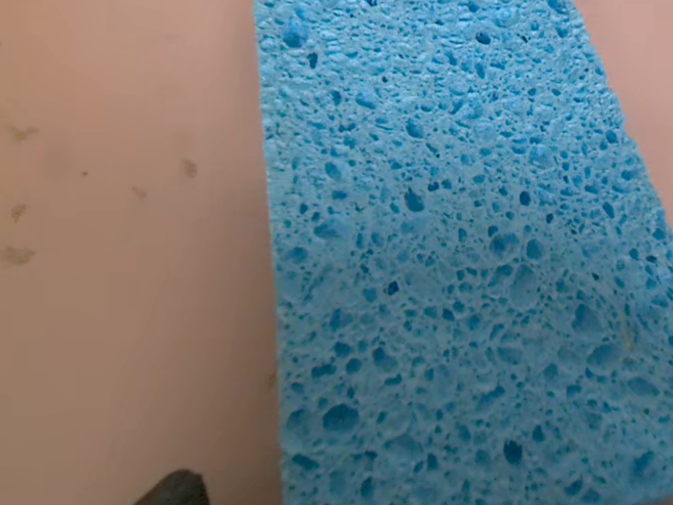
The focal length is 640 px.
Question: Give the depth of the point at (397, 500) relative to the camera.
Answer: 9.8 centimetres.

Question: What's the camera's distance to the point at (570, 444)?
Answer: 9.8 centimetres.

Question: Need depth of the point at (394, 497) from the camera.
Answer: 9.8 centimetres.

